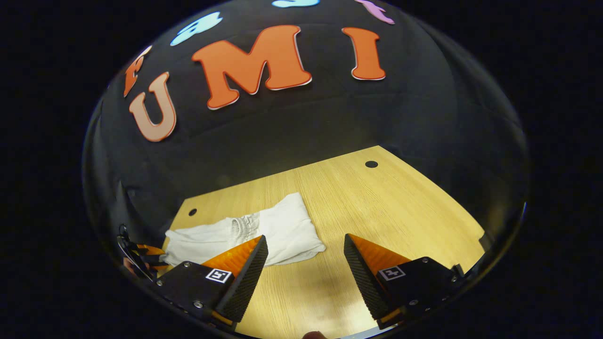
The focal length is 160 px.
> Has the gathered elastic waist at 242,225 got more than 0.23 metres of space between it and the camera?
yes
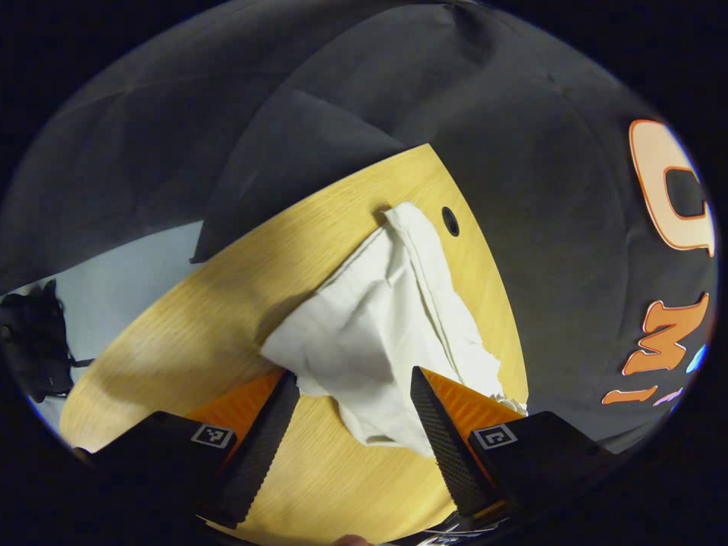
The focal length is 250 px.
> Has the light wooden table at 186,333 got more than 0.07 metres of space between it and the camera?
yes
